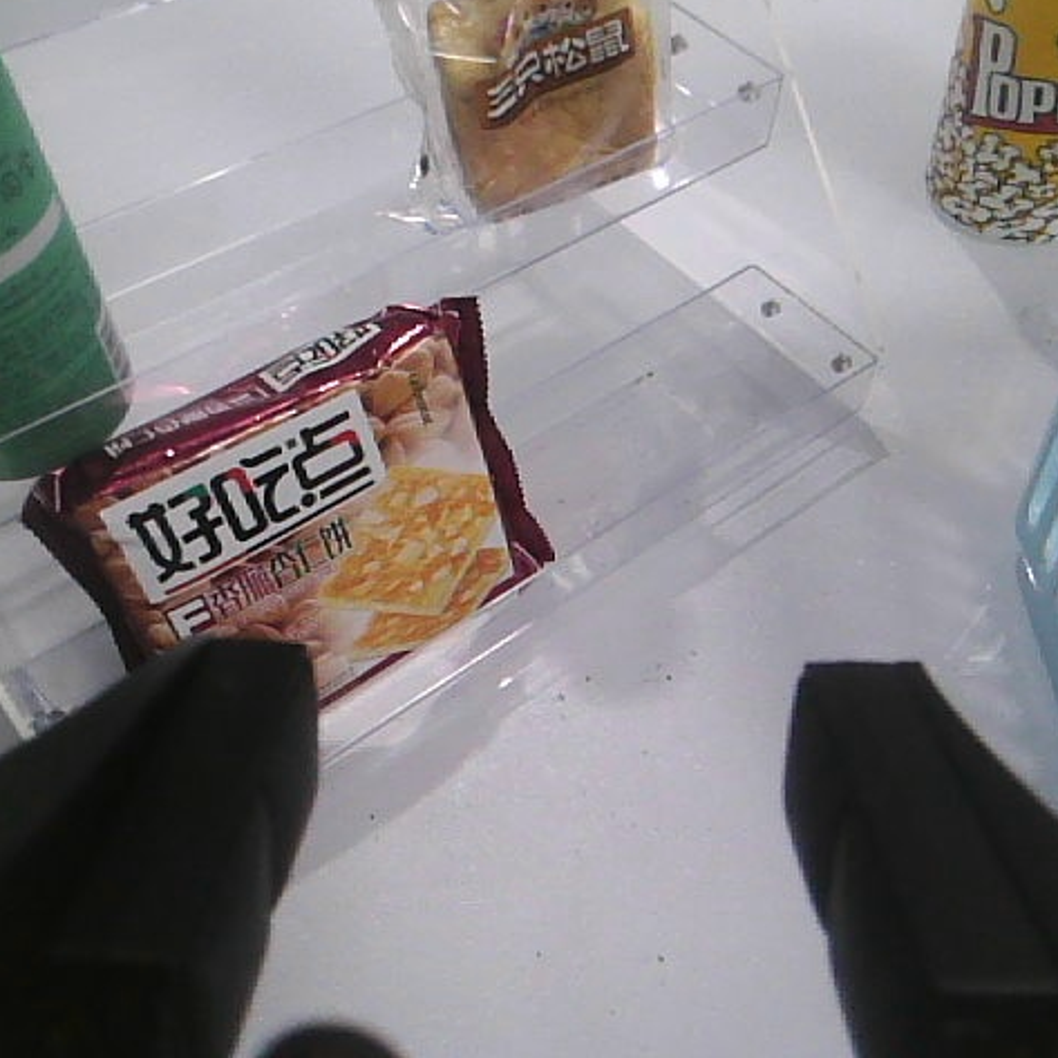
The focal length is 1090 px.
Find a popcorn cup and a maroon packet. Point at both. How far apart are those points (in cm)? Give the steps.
Popcorn cup: at (1047, 52), depth ≈ 48.3 cm
Maroon packet: at (327, 504), depth ≈ 34.0 cm
Offset in the image plane ≈ 34.3 cm
Depth offset = 48.3 - 34.0 = 14.3 cm
Total distance = √(offset in the image plane² + depth offset²) = √(34.3² + 14.3²) = 37.2 cm
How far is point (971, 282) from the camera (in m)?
0.548
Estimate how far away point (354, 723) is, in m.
0.397
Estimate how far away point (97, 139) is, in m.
0.614
